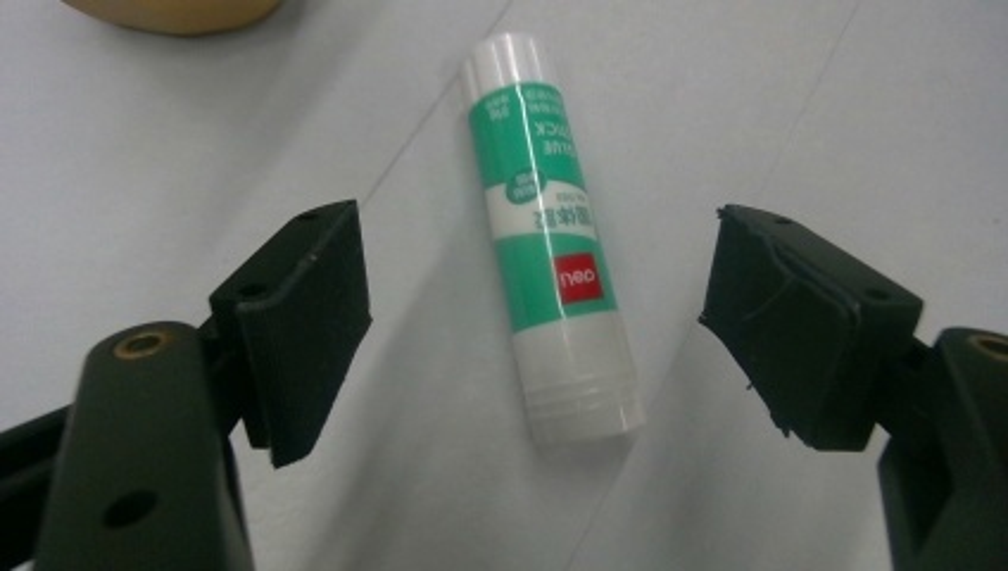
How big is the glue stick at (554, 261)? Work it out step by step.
Real size: about 9.5 cm
Edge pixels: (509, 34), (590, 440)
Apparent size = sqrt((590 - 509)^2 + (440 - 34)^2) = 414 px
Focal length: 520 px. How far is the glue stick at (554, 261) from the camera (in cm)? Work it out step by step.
Depth = focal length * real size / apparent size = 520 * 9.5 / 414 = 11.9 cm
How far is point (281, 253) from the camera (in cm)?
8.4
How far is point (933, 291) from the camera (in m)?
0.140
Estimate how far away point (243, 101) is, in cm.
14.2
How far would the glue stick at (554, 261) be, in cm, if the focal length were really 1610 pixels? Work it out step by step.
Depth = focal length * real size / apparent size = 1610 * 9.5 / 414 = 36.9 cm
